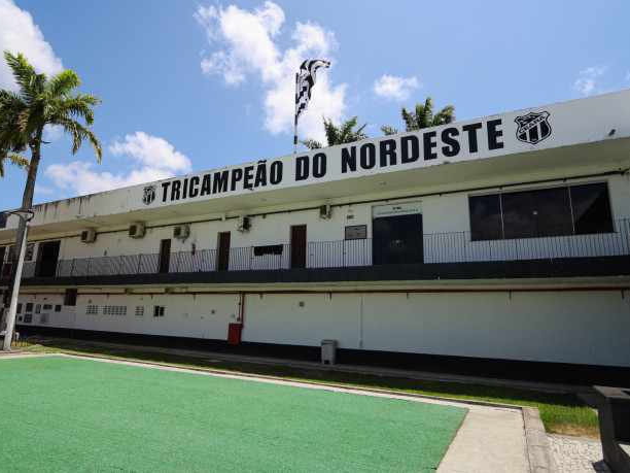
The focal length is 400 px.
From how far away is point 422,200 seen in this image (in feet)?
46.2

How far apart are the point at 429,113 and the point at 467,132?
40.7ft

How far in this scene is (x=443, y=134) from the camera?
12389 millimetres

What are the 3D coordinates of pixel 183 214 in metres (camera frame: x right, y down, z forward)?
(-6.25, -1.03, 18.43)

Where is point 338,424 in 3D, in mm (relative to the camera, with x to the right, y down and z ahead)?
(327, 2783, 5958)

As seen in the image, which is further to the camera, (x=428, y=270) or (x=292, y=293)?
(x=292, y=293)

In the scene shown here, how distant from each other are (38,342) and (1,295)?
10.7 meters

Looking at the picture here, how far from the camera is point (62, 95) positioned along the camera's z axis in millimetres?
15271

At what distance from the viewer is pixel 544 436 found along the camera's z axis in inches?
228

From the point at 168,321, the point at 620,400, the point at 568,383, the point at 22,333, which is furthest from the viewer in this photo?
the point at 22,333

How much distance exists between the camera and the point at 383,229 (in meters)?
14.5

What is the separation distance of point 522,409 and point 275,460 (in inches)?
211

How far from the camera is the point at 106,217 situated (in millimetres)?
19169

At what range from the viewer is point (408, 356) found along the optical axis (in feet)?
43.2

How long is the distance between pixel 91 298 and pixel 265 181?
1286 cm

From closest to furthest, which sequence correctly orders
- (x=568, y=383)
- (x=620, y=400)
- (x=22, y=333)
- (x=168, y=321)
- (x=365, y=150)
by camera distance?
(x=620, y=400) → (x=568, y=383) → (x=365, y=150) → (x=168, y=321) → (x=22, y=333)

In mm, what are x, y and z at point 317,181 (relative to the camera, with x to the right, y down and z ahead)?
(52, -1912, 13960)

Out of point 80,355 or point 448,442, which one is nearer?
point 448,442

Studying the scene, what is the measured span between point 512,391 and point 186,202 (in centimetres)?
1309

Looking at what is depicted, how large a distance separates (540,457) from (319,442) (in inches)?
103

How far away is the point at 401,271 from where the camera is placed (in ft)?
40.0

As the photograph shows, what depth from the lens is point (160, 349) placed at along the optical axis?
55.3 feet
